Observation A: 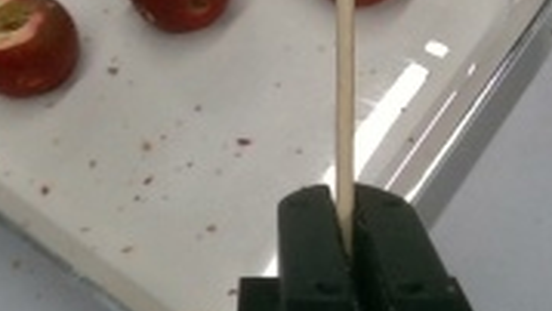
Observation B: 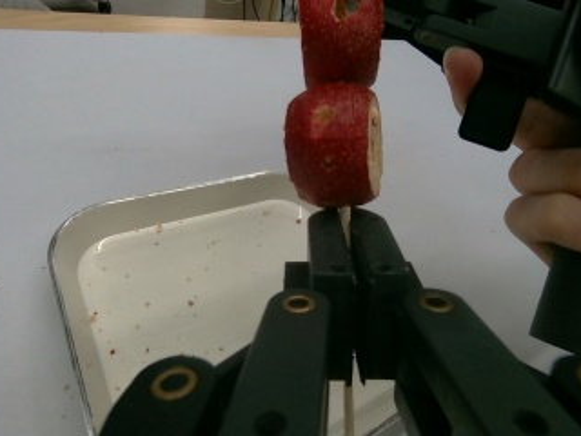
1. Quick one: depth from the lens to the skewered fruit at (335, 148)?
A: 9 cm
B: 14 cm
A
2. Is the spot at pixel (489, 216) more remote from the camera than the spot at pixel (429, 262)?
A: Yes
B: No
A
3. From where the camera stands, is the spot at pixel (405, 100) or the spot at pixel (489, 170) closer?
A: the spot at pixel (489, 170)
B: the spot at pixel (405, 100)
A
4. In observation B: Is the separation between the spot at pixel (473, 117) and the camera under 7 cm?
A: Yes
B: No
B
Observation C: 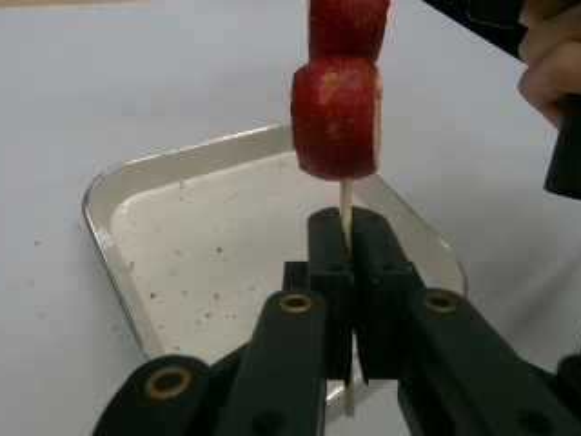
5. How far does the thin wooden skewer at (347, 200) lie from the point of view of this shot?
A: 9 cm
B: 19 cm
A
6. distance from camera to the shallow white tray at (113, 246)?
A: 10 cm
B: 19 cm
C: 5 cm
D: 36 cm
B
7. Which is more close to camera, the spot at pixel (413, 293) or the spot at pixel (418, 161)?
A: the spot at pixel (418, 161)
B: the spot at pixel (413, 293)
B
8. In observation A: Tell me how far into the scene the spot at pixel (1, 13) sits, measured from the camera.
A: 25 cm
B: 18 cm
B
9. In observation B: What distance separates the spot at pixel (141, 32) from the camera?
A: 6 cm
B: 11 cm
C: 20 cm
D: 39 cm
D
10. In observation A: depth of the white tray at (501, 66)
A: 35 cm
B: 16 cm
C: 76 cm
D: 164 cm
B
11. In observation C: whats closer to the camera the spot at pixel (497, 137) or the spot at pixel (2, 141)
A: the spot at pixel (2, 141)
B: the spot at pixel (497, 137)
A
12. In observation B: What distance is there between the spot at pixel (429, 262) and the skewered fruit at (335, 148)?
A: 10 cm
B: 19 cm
B
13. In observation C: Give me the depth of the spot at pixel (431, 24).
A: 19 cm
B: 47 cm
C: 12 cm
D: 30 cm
B
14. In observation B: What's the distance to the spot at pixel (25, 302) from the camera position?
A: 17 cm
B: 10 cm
A
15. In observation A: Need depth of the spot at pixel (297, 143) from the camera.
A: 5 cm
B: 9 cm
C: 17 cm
C
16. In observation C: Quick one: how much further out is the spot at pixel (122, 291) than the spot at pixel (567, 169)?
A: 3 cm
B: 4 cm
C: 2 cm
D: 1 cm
B
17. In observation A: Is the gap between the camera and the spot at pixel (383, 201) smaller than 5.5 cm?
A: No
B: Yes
A
